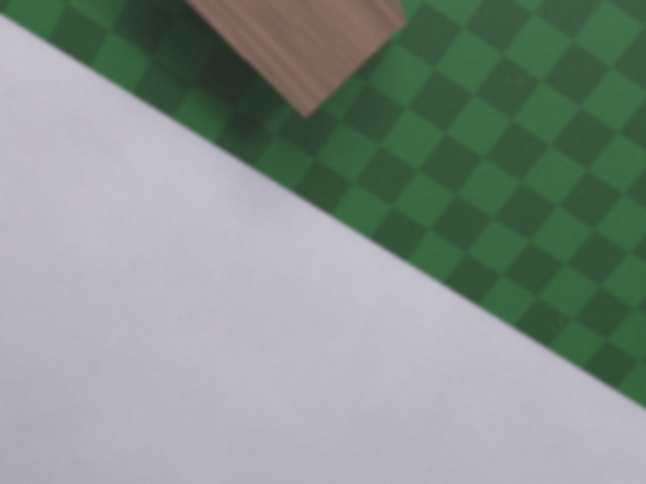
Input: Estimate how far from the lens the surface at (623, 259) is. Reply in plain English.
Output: 41.9 centimetres.
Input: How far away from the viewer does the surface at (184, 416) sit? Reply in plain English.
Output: The surface at (184, 416) sits about 46.1 centimetres away.
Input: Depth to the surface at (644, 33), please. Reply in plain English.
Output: That's 37.9 centimetres.
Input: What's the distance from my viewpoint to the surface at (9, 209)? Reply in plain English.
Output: 42.0 centimetres from the camera.
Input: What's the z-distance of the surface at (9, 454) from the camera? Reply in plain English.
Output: The depth is 47.4 centimetres.
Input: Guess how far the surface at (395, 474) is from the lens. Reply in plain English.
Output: The depth is 47.1 centimetres.
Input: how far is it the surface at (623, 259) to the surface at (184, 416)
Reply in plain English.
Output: 22.2 centimetres or so.
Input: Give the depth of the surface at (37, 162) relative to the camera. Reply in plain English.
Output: 41.0 centimetres from the camera.
